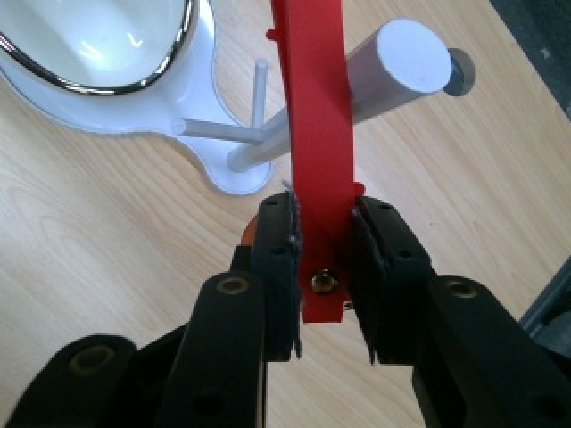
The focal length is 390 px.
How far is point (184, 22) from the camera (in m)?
0.24
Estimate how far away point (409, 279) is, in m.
0.07
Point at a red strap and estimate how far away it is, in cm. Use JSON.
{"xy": [320, 134], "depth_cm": 8.3}
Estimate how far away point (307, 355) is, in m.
0.36
